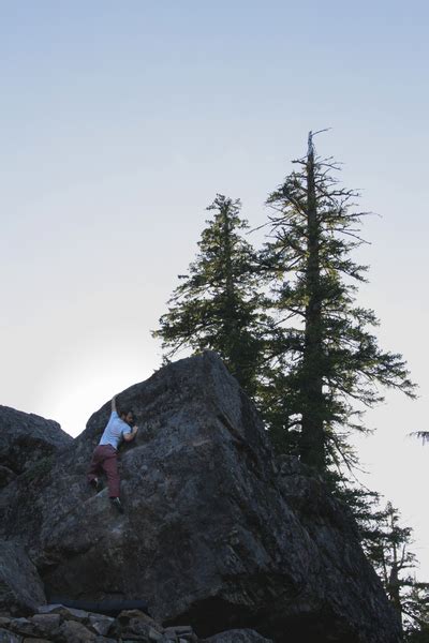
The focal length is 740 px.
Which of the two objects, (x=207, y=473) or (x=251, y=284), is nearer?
(x=207, y=473)

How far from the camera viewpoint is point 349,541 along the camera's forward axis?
54.2ft

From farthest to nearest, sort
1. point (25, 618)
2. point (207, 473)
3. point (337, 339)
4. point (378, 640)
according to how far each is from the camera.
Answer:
point (337, 339) > point (378, 640) > point (207, 473) > point (25, 618)

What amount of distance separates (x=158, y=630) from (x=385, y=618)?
6.90 m

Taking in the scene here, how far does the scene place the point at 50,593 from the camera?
42.1 feet

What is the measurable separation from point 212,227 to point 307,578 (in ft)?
58.2

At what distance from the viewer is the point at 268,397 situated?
973 inches

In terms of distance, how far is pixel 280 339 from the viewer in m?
25.2

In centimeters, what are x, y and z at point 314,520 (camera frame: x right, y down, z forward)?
(215, 427, 1591)

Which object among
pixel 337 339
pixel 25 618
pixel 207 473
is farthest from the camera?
pixel 337 339

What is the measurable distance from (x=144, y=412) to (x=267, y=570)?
12.5ft

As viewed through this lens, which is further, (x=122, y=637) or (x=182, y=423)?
(x=182, y=423)

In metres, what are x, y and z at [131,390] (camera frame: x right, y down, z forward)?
(-1.69, 1.41, 15.07)

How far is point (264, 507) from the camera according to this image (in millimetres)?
13641

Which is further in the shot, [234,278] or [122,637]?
[234,278]

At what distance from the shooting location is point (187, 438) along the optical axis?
44.3ft

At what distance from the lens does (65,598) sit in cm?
1272

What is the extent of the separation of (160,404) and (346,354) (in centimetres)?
1190

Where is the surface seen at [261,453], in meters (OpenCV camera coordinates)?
(0.94, 2.66, 14.90)

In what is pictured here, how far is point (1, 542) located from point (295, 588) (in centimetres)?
524

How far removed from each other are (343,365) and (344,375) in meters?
0.46

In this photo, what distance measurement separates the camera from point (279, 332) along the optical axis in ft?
83.6

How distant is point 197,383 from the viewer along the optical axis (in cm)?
1430
